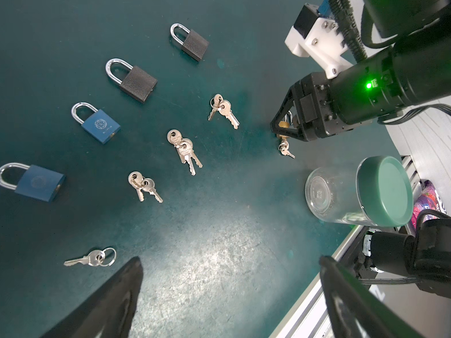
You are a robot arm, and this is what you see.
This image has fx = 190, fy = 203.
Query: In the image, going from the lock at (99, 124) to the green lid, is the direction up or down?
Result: down
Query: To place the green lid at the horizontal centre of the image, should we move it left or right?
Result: left
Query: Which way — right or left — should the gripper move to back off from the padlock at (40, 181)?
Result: right
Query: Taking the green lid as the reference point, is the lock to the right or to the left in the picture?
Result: left
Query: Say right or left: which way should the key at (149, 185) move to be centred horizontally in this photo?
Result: right
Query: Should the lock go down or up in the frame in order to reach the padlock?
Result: down
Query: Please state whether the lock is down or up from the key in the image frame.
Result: up
